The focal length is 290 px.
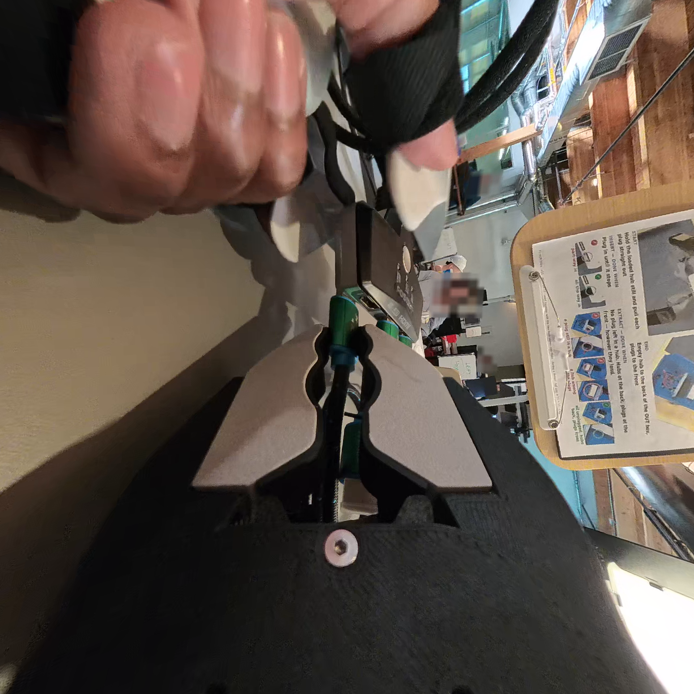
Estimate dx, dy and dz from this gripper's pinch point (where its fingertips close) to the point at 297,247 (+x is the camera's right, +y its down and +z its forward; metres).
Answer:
(-0.021, -0.036, -0.014)

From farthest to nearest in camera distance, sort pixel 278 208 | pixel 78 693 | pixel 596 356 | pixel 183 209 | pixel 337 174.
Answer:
pixel 596 356 → pixel 337 174 → pixel 278 208 → pixel 183 209 → pixel 78 693

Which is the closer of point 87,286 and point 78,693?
point 78,693

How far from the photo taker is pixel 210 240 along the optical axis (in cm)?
11.9

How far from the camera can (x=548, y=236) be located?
1.197 feet

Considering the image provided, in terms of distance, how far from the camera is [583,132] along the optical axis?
4989 millimetres

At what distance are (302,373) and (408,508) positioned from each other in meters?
0.05

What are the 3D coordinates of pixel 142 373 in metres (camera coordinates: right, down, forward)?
(-0.063, 0.008, 0.089)

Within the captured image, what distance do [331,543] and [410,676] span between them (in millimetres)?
19

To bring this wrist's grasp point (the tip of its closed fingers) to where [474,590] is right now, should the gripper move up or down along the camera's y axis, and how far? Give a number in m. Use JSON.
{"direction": "down", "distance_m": 0.046}

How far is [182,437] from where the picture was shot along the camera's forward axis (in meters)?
0.07

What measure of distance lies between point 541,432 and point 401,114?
1.436ft

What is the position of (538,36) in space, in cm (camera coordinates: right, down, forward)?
(6.2, -10.0, 9.4)

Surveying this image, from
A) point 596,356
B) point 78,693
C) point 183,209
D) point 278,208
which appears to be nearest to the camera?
point 78,693

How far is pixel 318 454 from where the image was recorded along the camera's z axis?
0.07m

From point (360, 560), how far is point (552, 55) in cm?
754.6

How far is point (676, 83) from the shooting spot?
9.854ft

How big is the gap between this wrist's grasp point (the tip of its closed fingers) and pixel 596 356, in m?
0.39

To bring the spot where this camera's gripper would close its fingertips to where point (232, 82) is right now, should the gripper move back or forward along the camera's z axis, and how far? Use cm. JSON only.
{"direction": "back", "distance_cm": 9.2}

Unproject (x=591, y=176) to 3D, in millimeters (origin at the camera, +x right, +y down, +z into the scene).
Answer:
(4029, -2810, 4791)

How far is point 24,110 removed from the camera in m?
0.04

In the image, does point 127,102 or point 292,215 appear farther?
point 292,215

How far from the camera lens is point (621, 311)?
354 millimetres

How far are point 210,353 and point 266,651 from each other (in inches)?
3.64

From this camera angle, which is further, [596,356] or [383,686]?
[596,356]

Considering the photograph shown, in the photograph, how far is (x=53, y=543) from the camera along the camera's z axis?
0.07 m
